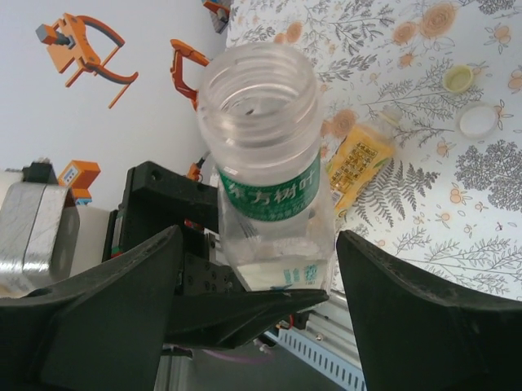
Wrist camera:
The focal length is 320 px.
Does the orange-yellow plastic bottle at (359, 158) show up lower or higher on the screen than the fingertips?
higher
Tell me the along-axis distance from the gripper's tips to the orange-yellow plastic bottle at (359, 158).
21.5 cm
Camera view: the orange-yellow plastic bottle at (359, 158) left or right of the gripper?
right
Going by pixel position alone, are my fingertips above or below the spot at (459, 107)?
below
